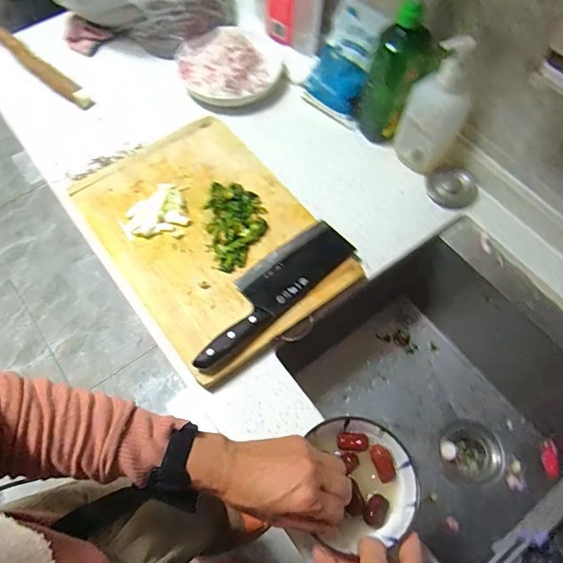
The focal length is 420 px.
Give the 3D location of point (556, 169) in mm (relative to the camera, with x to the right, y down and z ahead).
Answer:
(399, -160, 632)

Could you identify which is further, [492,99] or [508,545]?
[492,99]

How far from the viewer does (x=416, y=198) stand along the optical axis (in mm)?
718

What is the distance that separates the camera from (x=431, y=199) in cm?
72.7

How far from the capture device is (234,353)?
0.557 meters

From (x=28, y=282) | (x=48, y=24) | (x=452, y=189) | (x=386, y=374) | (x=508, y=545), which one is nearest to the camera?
(x=508, y=545)

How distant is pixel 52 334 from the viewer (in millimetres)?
1387

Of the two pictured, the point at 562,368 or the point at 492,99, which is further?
the point at 562,368

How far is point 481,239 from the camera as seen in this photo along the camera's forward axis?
697 mm

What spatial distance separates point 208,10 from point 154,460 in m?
0.842

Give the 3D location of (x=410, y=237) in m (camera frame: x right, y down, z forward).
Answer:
(0.206, -0.069, 0.680)

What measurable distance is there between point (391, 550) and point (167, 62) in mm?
929

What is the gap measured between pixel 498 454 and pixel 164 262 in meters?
0.663

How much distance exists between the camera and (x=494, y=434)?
74.9 centimetres

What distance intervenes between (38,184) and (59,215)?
18.2cm

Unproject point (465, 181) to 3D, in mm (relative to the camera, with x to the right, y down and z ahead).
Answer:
(301, -162, 711)

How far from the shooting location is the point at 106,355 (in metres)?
1.348

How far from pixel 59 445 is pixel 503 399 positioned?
2.455 ft

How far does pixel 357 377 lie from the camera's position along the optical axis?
78.5 cm

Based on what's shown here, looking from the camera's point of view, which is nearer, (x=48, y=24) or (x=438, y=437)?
(x=438, y=437)

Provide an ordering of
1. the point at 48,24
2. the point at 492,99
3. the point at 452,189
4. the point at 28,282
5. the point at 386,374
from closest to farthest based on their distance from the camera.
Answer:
the point at 492,99 < the point at 452,189 < the point at 386,374 < the point at 48,24 < the point at 28,282

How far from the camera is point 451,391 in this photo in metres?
0.783

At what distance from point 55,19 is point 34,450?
2.951 feet
